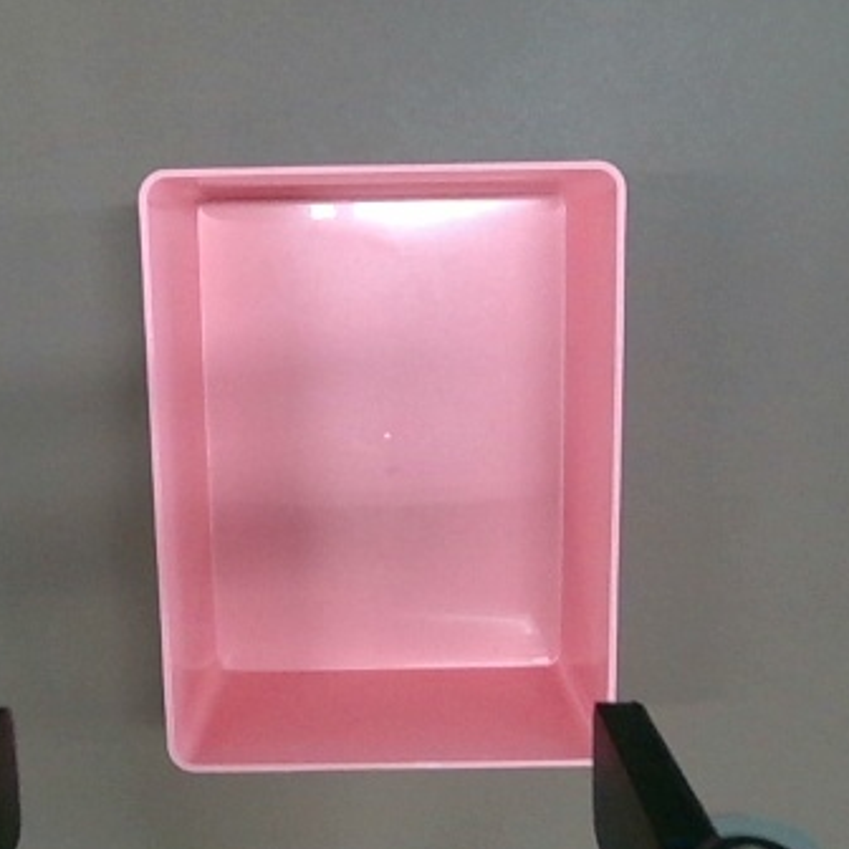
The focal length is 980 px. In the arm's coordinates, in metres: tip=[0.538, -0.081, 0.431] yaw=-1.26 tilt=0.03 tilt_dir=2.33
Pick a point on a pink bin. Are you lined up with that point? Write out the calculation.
Pink bin: at (382, 347)
Spot straight below the gripper: (367, 369)
Gap right in the image: about 0.009 m
Gap up in the image: about 0.014 m
Image right, in the arm's axes = (cos(yaw), sin(yaw)) = (cos(-1.26), sin(-1.26)) = (0.306, -0.952)
Image up, in the arm's axes = (-sin(yaw), cos(yaw)) = (0.952, 0.306)
Move = gap right * image right + gap up * image up = 0.009 * (0.306, -0.952) + 0.014 * (0.952, 0.306) = (0.016, -0.004) m
Target = tip + move = (0.538, -0.081) + (0.016, -0.004) = (0.554, -0.085) m
Length of the move = sqrt(0.016^2 + (-0.004)^2) = 0.016 m
Lined up (within 0.02 m)? 0.016 < 0.02, so yes
